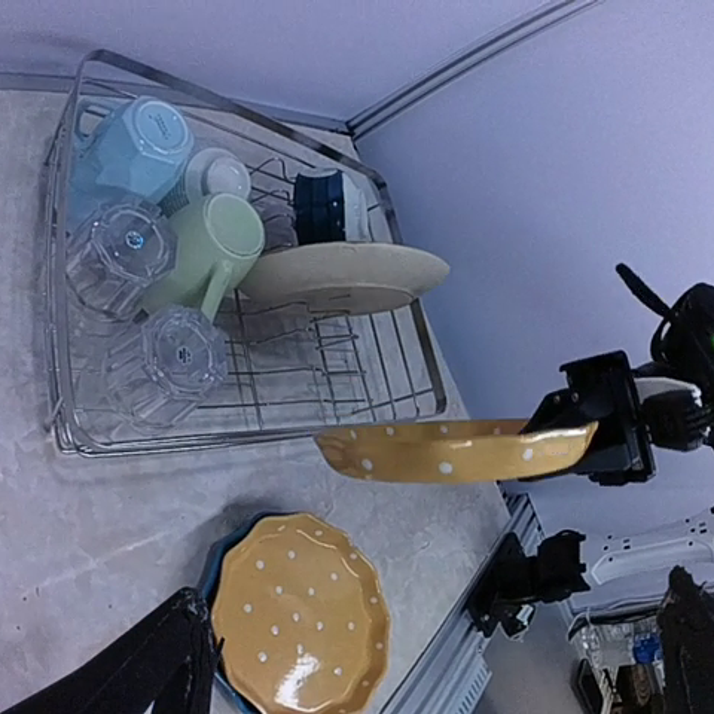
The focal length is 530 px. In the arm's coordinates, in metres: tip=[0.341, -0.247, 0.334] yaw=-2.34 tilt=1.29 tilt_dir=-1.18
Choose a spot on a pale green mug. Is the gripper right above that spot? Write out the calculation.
Pale green mug: pixel (219, 229)
Going straight down, the gripper lands at: (31, 610)
Gap right in the image ≈ 0.013 m
Gap up in the image ≈ 0.266 m
Image right, in the arm's axes = (cos(yaw), sin(yaw)) = (cos(-2.34), sin(-2.34)) = (-0.696, -0.718)
Image up, in the arm's axes = (-sin(yaw), cos(yaw)) = (0.718, -0.696)
Move = gap right × image right + gap up × image up = 0.013 × (-0.696, -0.718) + 0.266 × (0.718, -0.696) = (0.182, -0.194) m
Goal = tip + move = (0.341, -0.247) + (0.182, -0.194) = (0.523, -0.441) m
Length of the move = √(0.182² + (-0.194)²) = 0.266 m
Lined up (within 0.02 m)? 0.266 ≥ 0.02, so no
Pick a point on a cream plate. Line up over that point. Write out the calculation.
Cream plate: pixel (341, 278)
Going straight down, the gripper lands at: (31, 610)
Gap right in the image ≈ 0.113 m
Gap up in the image ≈ 0.275 m
Image right, in the arm's axes = (cos(yaw), sin(yaw)) = (cos(-2.34), sin(-2.34)) = (-0.696, -0.718)
Image up, in the arm's axes = (-sin(yaw), cos(yaw)) = (0.718, -0.696)
Move = gap right × image right + gap up × image up = 0.113 × (-0.696, -0.718) + 0.275 × (0.718, -0.696) = (0.119, -0.273) m
Goal = tip + move = (0.341, -0.247) + (0.119, -0.273) = (0.460, -0.520) m
Length of the move = √(0.119² + (-0.273)²) = 0.298 m
Already lined up (within 0.02 m)? 0.298 ≥ 0.02, so no
